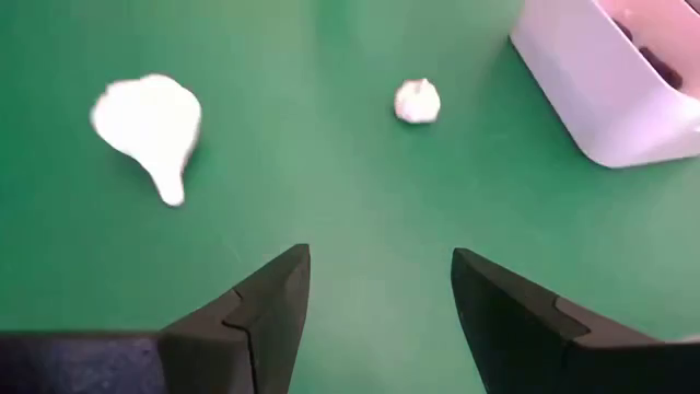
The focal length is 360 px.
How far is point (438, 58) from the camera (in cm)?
32.6
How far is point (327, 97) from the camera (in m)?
0.288
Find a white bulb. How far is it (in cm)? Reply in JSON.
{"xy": [147, 111], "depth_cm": 21.6}
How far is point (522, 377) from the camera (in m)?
0.071
